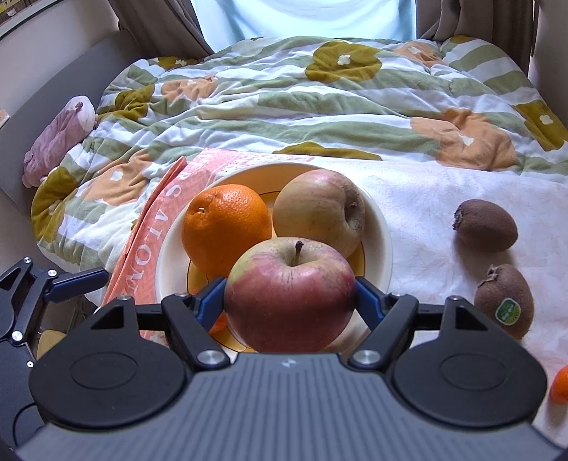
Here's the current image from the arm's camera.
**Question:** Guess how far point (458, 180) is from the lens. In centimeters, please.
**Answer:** It's about 25.0 cm away.

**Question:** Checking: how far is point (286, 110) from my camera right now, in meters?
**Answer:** Estimated at 0.692 m.

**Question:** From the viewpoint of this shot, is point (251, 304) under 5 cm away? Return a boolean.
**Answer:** False

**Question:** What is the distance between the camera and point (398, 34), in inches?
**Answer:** The depth is 40.5 in.

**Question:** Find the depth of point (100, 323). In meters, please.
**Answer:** The camera is 0.067 m from point (100, 323).

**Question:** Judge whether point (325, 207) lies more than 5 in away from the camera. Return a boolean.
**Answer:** True

